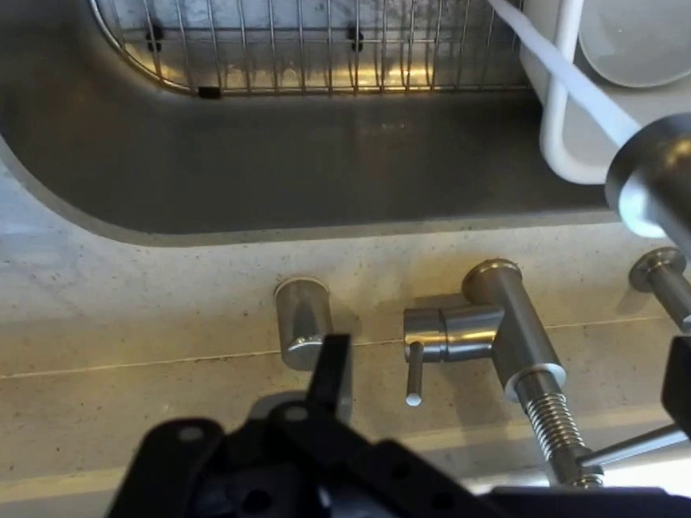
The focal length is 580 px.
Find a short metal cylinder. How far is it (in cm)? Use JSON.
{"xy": [301, 292], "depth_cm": 46.7}
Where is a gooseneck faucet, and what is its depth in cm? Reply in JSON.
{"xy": [485, 329], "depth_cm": 45.4}
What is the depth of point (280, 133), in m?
0.56
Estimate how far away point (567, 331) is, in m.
0.57
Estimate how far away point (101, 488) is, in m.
0.43
